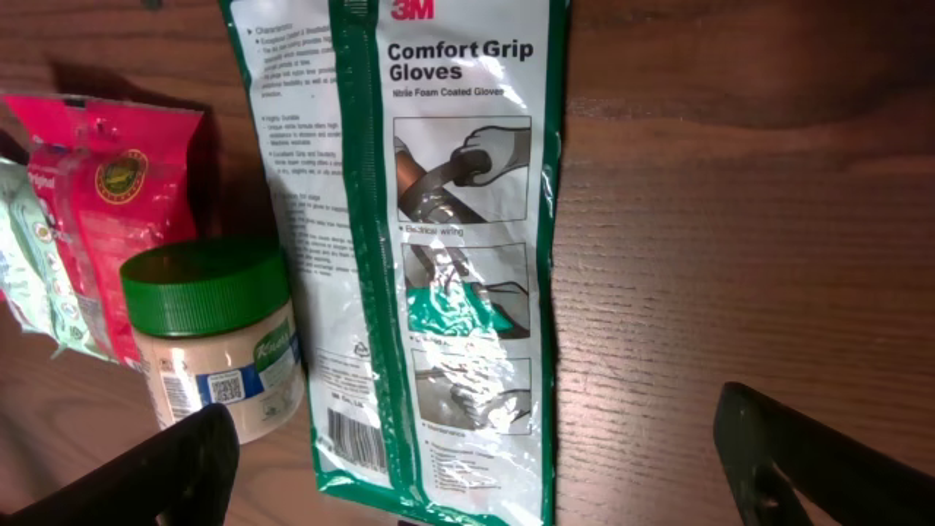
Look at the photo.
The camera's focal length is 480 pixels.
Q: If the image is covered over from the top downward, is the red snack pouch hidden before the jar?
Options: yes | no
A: yes
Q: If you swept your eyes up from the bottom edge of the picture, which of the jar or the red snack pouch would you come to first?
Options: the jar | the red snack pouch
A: the jar
